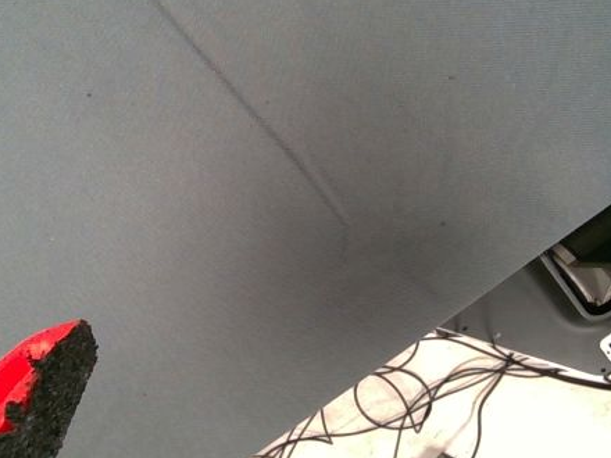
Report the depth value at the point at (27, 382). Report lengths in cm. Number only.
7.7
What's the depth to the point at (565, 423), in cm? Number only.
139.0
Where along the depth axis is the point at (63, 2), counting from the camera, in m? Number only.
0.199
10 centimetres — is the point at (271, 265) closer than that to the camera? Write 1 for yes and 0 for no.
0
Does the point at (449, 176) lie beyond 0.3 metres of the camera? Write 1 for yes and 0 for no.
0
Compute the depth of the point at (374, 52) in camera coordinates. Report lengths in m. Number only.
0.210
